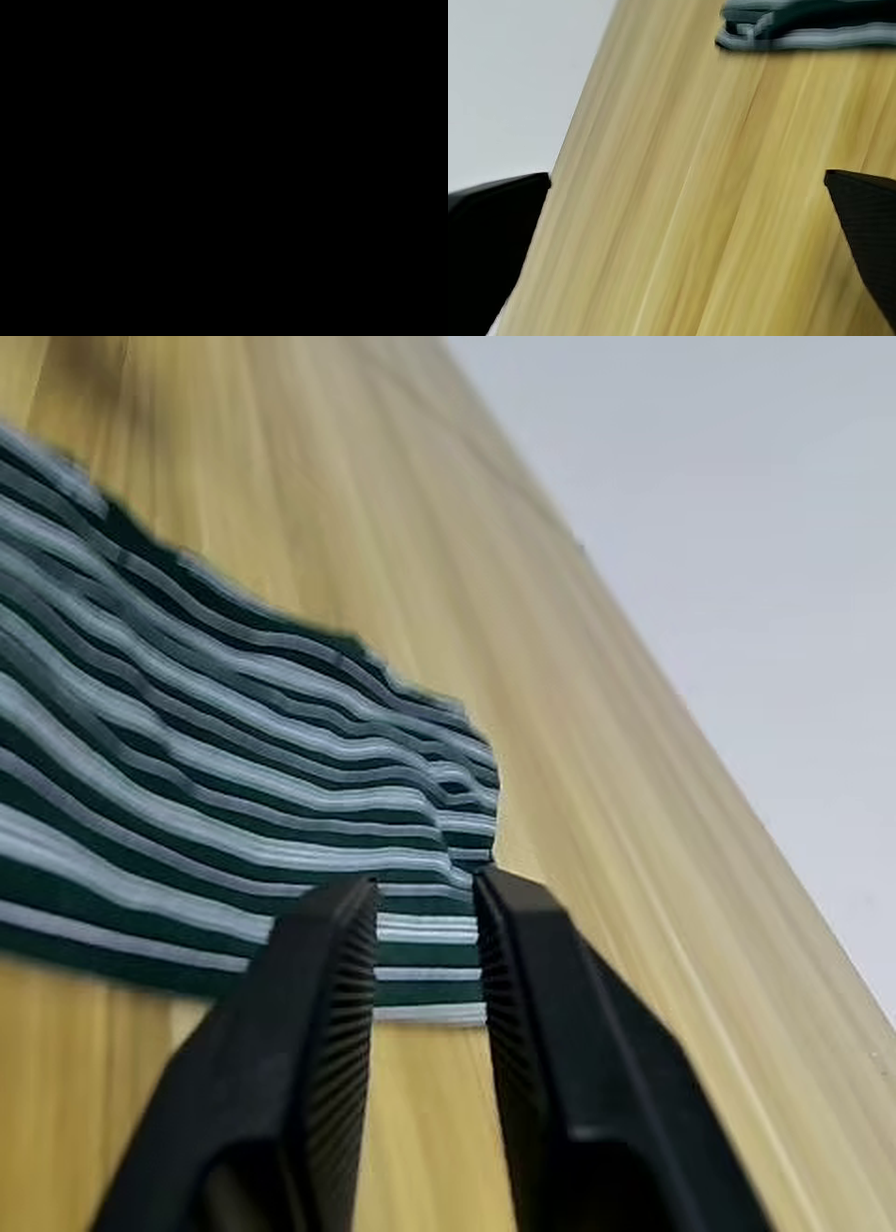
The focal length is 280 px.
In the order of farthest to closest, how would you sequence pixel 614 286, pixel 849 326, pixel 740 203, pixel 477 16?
1. pixel 477 16
2. pixel 614 286
3. pixel 740 203
4. pixel 849 326

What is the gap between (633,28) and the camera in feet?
1.687

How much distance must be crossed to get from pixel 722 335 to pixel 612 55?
0.526m

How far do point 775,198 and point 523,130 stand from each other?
60.9 cm

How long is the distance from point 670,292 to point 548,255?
1.090 ft

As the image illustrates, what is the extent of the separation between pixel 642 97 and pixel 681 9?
13.2 centimetres

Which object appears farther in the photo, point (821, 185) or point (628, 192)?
point (628, 192)

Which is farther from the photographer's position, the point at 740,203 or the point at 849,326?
the point at 740,203

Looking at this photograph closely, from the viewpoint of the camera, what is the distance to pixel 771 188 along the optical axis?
0.632 feet

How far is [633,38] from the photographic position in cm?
48.9

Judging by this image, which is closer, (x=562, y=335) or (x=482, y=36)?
(x=562, y=335)

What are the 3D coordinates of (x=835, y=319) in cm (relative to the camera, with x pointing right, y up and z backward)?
(8.2, -7.6, -14.7)

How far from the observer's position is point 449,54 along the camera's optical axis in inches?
21.09

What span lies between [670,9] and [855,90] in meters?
0.326

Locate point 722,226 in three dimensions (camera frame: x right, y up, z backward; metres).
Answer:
(0.037, -0.043, -0.213)

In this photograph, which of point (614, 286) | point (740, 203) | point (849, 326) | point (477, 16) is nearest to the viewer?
point (849, 326)

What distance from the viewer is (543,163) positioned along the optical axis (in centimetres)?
66.4

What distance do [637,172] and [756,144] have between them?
158 millimetres

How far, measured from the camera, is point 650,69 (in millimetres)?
401

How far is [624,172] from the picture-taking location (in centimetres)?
35.8

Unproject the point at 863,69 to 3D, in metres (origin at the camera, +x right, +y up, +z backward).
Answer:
(0.115, 0.059, -0.175)

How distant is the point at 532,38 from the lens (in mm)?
604

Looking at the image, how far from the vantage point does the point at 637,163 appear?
339 mm
